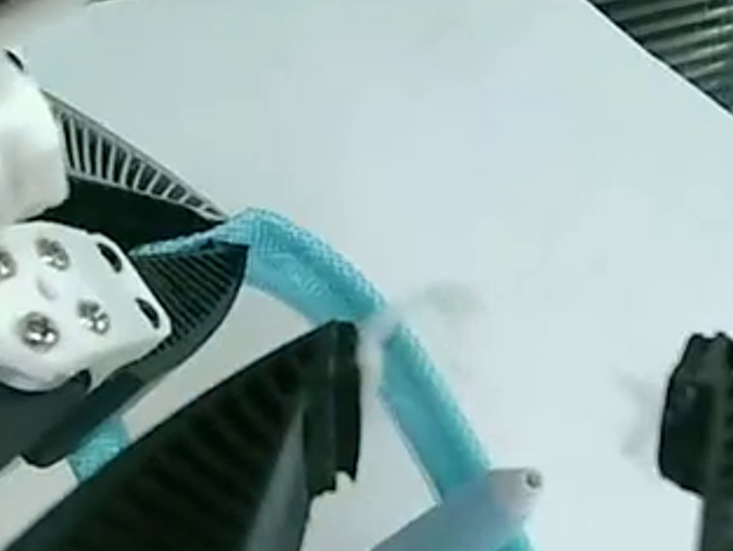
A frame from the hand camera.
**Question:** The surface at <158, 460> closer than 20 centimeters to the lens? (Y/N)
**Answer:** Y

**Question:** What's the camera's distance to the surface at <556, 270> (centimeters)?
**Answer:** Around 50.4 centimeters

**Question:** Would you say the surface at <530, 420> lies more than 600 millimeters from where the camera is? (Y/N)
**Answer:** N

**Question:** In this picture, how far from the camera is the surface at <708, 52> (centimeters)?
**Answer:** Around 96.3 centimeters

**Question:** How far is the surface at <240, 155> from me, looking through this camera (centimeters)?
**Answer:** Around 53.8 centimeters

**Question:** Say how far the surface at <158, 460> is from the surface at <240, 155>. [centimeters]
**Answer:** Around 44.1 centimeters

